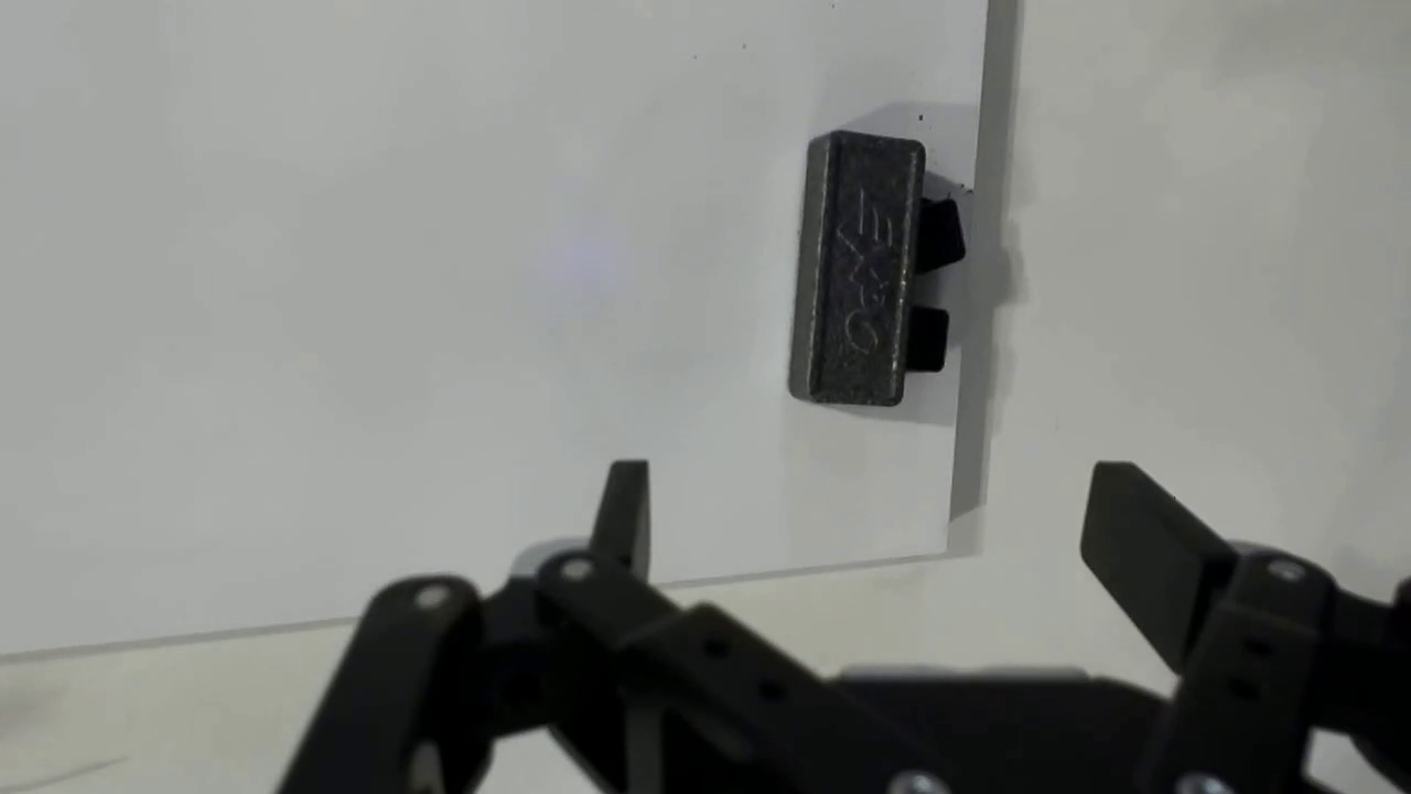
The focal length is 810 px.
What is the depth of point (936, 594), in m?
0.50
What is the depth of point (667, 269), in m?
0.37
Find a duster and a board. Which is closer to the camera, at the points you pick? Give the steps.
Duster: pixel (866, 269), depth ≈ 37.8 cm
Board: pixel (441, 276), depth ≈ 33.3 cm
Compare the depths: 33.3 < 37.8
Answer: board
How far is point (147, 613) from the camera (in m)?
0.31
